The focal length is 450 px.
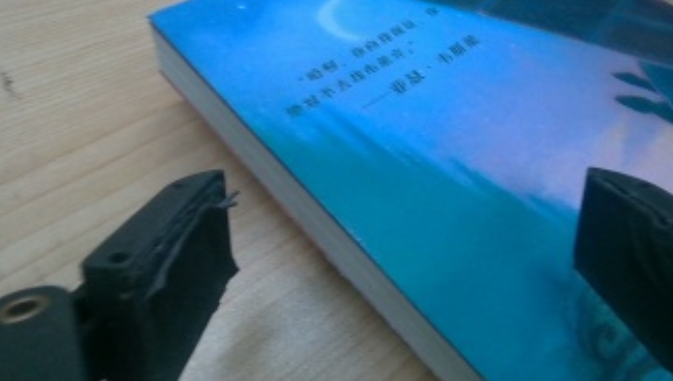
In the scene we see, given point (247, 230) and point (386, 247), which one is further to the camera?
point (247, 230)

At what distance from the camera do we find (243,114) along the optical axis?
121 millimetres

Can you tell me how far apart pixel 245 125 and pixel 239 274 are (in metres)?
0.046

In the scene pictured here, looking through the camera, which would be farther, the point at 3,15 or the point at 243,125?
the point at 3,15

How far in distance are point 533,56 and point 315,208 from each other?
9.0cm

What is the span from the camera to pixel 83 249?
0.452ft

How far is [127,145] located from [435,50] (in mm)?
109

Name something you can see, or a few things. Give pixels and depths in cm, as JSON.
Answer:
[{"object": "cover", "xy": [495, 127], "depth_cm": 12.8}]

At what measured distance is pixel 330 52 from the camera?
0.447 ft

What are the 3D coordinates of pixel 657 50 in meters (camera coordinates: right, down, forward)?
(0.114, -0.049, 0.151)

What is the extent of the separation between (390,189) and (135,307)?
0.068 meters

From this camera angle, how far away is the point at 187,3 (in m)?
0.141

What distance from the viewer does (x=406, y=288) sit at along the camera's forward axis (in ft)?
0.338

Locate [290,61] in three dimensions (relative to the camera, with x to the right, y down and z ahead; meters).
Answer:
(-0.013, -0.039, 0.132)

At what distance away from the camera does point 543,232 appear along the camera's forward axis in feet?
0.359

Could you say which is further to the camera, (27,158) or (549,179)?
(27,158)

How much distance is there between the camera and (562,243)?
106 millimetres

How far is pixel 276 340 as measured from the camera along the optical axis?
0.423 feet
